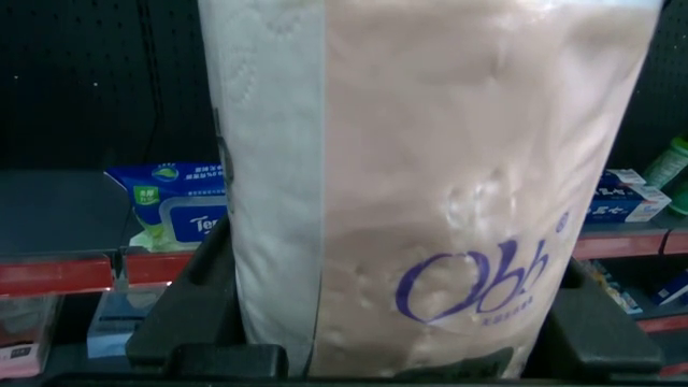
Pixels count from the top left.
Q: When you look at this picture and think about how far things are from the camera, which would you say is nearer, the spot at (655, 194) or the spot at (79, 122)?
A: The spot at (79, 122)
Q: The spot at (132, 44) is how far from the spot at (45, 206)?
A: ~0.26 meters
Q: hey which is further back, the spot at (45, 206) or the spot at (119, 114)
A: The spot at (119, 114)
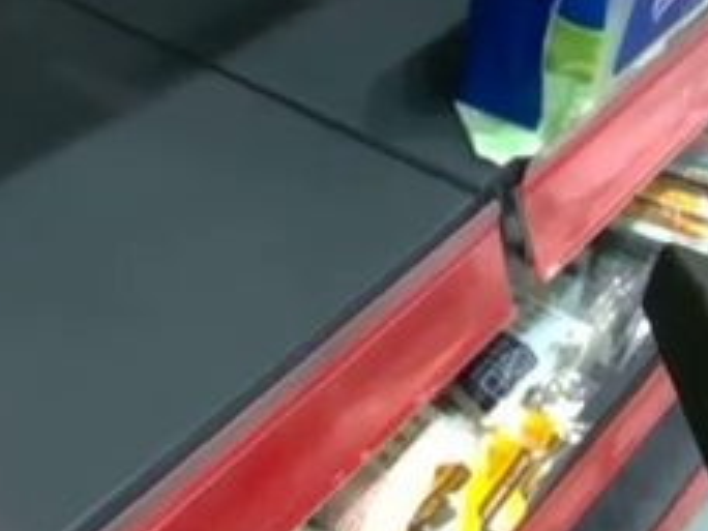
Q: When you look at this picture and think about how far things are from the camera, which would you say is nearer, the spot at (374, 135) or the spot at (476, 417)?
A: The spot at (374, 135)
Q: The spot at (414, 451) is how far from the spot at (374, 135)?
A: ~0.37 meters
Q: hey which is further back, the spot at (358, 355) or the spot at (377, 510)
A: The spot at (377, 510)
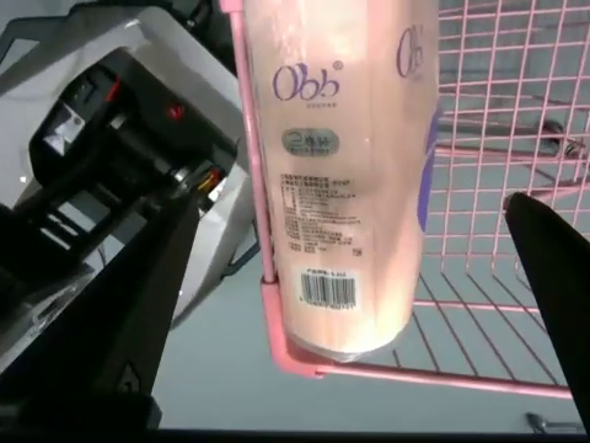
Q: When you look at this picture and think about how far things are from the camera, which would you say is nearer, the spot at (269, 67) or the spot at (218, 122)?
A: The spot at (269, 67)
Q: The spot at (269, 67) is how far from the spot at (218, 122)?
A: ~0.56 meters
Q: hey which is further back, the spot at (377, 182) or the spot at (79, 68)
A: The spot at (79, 68)
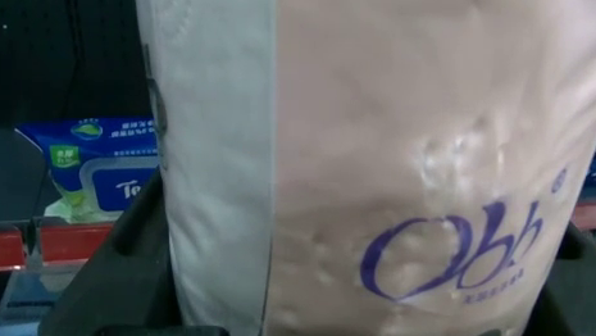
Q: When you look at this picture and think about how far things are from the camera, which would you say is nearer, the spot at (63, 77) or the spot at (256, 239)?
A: The spot at (256, 239)
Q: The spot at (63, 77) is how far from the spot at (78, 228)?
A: ~0.25 meters
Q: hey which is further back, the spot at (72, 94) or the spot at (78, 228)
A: The spot at (72, 94)
